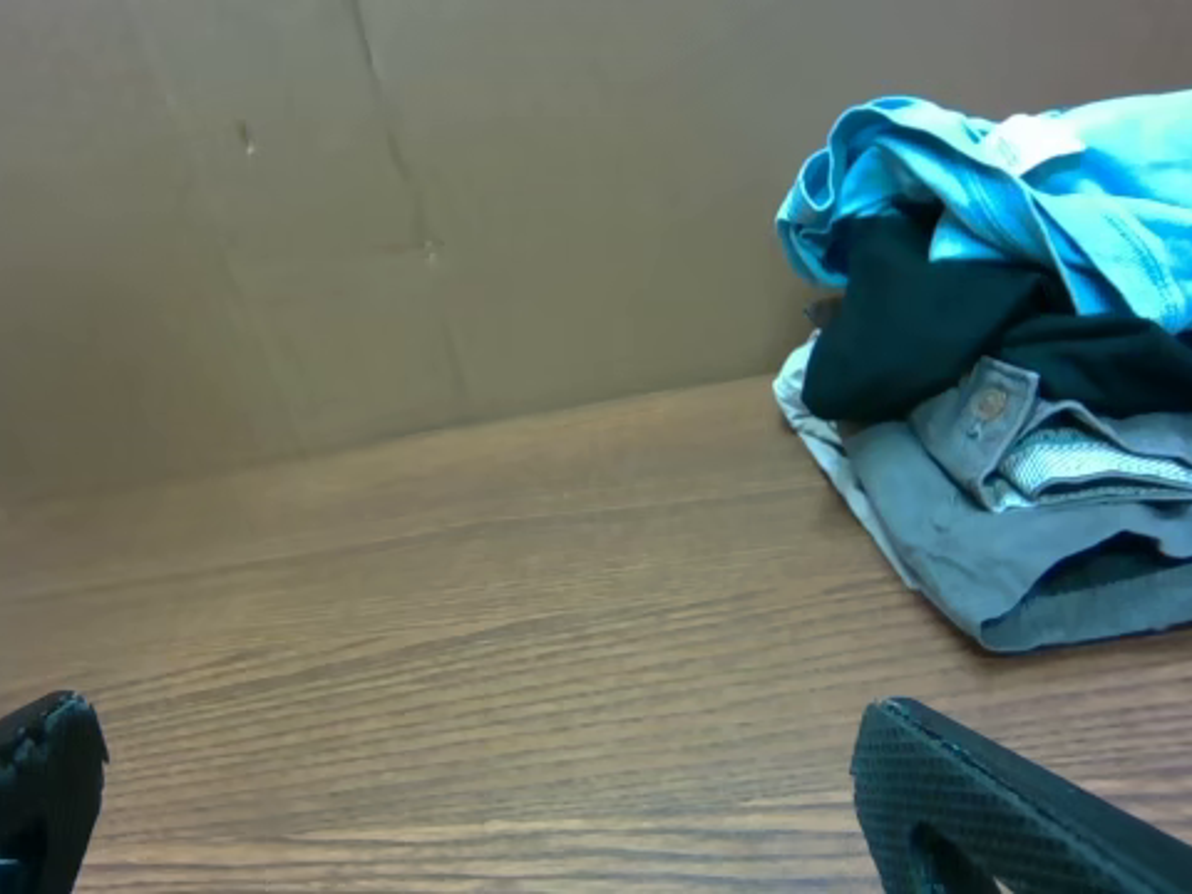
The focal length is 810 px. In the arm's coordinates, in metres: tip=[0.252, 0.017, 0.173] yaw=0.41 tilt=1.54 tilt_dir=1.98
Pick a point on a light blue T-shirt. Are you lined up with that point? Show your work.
Light blue T-shirt: pixel (1116, 189)
Spot straight below the gripper: below the picture
Offset right in the picture: about 0.263 m
Offset up in the picture: about 0.275 m
Picture right, in the arm's axes = (cos(yaw), sin(yaw)) = (cos(0.41), sin(0.41)) = (0.917, 0.399)
Picture up, in the arm's axes = (-sin(yaw), cos(yaw)) = (-0.399, 0.917)
Move = offset right * picture right + offset up * picture up = 0.263 * (0.917, 0.399) + 0.275 * (-0.399, 0.917) = (0.131, 0.357) m
Goal = tip + move = (0.252, 0.017) + (0.131, 0.357) = (0.383, 0.374) m
Length of the move = sqrt(0.131^2 + 0.357^2) = 0.380 m
Lined up (within 0.02 m)? 0.380 >= 0.02, so no
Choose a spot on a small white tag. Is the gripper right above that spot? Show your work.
Small white tag: pixel (1026, 140)
Spot straight below the gripper: below the picture
Offset right in the picture: about 0.238 m
Offset up in the picture: about 0.296 m
Picture right, in the arm's axes = (cos(yaw), sin(yaw)) = (cos(0.41), sin(0.41)) = (0.917, 0.399)
Picture up, in the arm's axes = (-sin(yaw), cos(yaw)) = (-0.399, 0.917)
Move = offset right * picture right + offset up * picture up = 0.238 * (0.917, 0.399) + 0.296 * (-0.399, 0.917) = (0.100, 0.366) m
Goal = tip + move = (0.252, 0.017) + (0.100, 0.366) = (0.352, 0.383) m
Length of the move = sqrt(0.100^2 + 0.366^2) = 0.379 m
Lined up (within 0.02 m)? 0.379 >= 0.02, so no
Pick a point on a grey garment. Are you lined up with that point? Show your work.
Grey garment: pixel (1076, 572)
Spot straight below the gripper: below the picture
Offset right in the picture: about 0.197 m
Offset up in the picture: about 0.179 m
Picture right, in the arm's axes = (cos(yaw), sin(yaw)) = (cos(0.41), sin(0.41)) = (0.917, 0.399)
Picture up, in the arm's axes = (-sin(yaw), cos(yaw)) = (-0.399, 0.917)
Move = offset right * picture right + offset up * picture up = 0.197 * (0.917, 0.399) + 0.179 * (-0.399, 0.917) = (0.109, 0.243) m
Goal = tip + move = (0.252, 0.017) + (0.109, 0.243) = (0.361, 0.260) m
Length of the move = sqrt(0.109^2 + 0.243^2) = 0.266 m
Lined up (within 0.02 m)? 0.266 >= 0.02, so no
